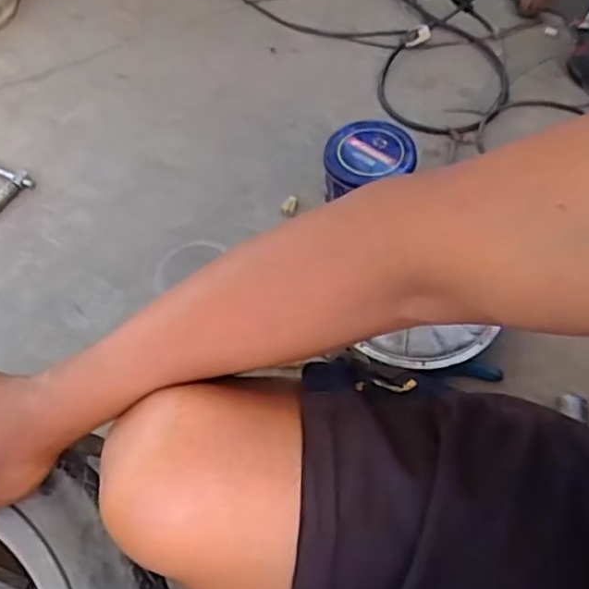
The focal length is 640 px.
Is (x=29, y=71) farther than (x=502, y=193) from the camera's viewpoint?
Yes

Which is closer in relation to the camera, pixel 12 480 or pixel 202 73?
pixel 12 480

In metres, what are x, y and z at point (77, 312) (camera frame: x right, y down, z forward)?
(-0.297, 0.025, 0.854)

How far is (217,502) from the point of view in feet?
1.123

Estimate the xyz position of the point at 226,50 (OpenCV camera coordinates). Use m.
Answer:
(-0.115, -0.410, 1.044)

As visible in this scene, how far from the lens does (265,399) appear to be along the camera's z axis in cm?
38.1

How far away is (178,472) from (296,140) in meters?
0.734

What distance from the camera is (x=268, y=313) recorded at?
0.346 meters

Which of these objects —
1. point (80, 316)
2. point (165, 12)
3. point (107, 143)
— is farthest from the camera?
point (165, 12)

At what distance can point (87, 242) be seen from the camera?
2.973ft

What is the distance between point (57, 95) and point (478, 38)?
2.228ft

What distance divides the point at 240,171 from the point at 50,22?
0.503 metres

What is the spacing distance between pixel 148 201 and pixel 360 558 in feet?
2.225

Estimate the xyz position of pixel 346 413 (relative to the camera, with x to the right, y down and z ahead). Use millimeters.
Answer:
(28, 67, 378)

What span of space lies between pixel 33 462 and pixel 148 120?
707 millimetres

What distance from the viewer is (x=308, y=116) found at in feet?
3.200

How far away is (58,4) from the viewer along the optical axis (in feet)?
3.665

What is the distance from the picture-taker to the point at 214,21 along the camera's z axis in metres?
1.072

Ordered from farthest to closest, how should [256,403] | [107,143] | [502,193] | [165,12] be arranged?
[165,12] > [107,143] > [256,403] > [502,193]

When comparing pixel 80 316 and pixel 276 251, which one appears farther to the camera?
pixel 80 316

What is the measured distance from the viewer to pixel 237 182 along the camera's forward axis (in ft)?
3.073

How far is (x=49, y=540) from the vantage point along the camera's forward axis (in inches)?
16.02

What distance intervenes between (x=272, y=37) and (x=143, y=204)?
37.0 centimetres
